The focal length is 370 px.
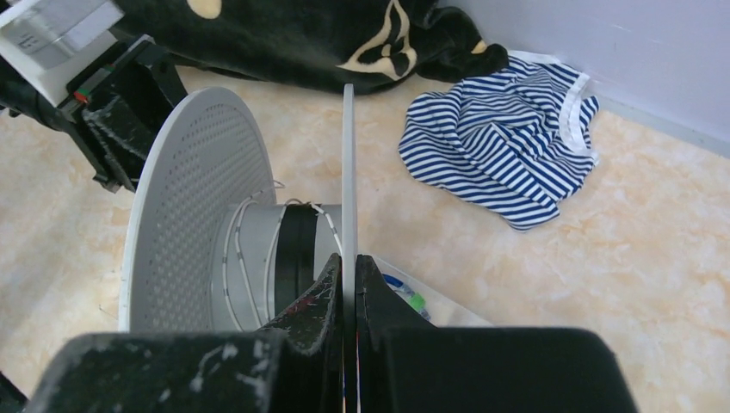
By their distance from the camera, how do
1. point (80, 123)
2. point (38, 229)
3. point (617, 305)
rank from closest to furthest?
point (80, 123) → point (617, 305) → point (38, 229)

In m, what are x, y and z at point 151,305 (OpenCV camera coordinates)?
(-0.067, 0.031, 0.117)

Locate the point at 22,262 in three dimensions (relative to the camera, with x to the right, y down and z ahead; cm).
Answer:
(-49.5, 7.8, 53.2)

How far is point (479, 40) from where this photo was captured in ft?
1.74

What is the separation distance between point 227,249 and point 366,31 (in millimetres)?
358

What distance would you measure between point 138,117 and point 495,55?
433 millimetres

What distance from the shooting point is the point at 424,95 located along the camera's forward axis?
0.50 metres

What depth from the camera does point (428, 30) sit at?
1.630ft

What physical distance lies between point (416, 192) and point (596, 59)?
292mm

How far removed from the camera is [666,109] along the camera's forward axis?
48.2 cm

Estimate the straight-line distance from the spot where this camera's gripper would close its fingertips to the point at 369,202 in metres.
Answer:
0.34

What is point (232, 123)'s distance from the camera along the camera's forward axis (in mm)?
183

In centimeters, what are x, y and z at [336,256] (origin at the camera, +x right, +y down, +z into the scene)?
(-1.1, 1.8, 13.8)

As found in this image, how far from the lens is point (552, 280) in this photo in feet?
1.43

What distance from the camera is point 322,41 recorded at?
1.410ft

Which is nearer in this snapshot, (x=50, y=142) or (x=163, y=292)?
(x=163, y=292)

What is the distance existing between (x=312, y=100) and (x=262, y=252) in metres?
0.43

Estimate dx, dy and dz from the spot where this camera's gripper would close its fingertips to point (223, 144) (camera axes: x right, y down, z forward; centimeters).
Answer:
(-6.2, -5.1, 2.5)

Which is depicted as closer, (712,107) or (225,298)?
(225,298)

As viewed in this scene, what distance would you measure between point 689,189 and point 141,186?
22.46 inches

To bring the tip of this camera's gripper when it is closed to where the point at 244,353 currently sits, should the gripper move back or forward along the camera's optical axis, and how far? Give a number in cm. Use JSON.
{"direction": "back", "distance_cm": 11.6}

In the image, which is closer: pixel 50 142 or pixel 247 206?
pixel 247 206

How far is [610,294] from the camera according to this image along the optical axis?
1.384 ft

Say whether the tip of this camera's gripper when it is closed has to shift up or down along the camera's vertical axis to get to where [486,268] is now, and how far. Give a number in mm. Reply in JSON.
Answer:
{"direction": "down", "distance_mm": 52}

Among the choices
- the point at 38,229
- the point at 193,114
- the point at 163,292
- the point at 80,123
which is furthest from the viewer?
the point at 38,229

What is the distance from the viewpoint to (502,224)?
0.46 metres

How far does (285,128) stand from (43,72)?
348 millimetres
